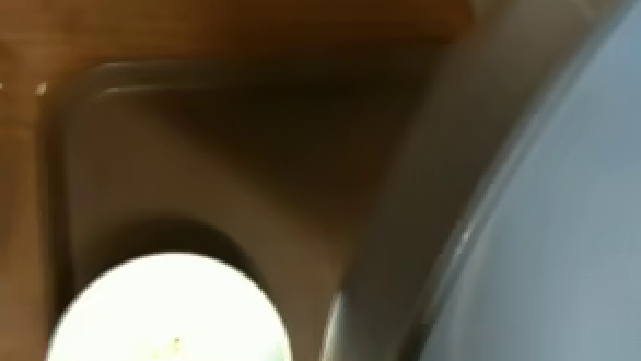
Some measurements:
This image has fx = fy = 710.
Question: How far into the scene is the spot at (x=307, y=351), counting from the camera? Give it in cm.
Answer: The depth is 41.7 cm.

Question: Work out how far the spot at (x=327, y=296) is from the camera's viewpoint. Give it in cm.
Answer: 42.9 cm.

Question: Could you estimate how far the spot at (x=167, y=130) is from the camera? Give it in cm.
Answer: Somewhere near 43.6 cm.

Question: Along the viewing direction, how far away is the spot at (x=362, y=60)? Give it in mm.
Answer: The spot at (x=362, y=60) sits about 476 mm away.

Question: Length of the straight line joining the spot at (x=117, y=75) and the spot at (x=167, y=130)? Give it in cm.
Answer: Just about 4.7 cm.

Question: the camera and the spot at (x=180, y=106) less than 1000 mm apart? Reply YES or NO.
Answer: YES

